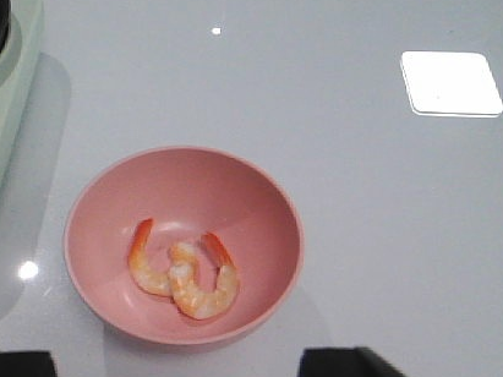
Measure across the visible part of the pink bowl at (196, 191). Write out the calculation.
Physical span ≈ 13.2 cm
Edges: (64, 246), (302, 246)
Span in pixels = 302 − 64 = 238 px
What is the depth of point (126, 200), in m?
0.38
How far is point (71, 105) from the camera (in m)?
0.48
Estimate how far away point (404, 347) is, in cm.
36.4
